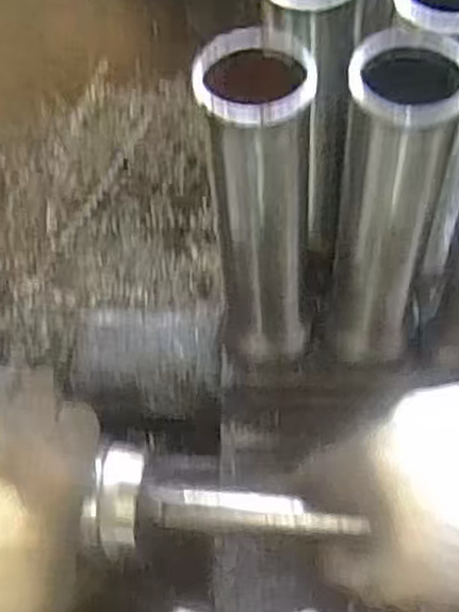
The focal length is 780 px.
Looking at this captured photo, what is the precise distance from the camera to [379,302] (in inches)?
17.32

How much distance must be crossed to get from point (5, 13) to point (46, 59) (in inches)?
5.39

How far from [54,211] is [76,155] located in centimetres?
9.2

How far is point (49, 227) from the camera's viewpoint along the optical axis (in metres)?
1.199

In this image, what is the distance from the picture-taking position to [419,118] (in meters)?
0.338

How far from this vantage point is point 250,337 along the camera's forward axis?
468 millimetres

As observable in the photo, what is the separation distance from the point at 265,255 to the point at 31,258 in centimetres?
83.1

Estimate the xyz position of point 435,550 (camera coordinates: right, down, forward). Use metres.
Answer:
(0.076, 0.090, 0.276)

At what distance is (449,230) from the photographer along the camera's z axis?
0.387 meters

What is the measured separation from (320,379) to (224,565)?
0.125 meters

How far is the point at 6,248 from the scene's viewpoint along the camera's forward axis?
1.212 m

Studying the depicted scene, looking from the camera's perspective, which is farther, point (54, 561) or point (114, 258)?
point (114, 258)

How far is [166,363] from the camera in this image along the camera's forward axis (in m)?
0.538

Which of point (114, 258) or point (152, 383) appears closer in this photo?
point (152, 383)

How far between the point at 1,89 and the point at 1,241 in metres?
0.813

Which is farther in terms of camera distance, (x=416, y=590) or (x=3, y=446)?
(x=3, y=446)

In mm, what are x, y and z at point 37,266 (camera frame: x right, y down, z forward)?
(-282, -56, 1167)

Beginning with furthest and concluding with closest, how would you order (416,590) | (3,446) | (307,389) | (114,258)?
(114,258)
(307,389)
(3,446)
(416,590)

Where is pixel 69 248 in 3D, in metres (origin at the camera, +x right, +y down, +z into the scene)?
(-0.234, -0.082, 1.167)

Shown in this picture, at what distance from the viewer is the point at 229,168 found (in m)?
0.363

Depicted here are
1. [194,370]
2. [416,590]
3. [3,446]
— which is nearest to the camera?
[416,590]

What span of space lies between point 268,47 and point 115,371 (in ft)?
0.873

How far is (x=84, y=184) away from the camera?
3.936 feet
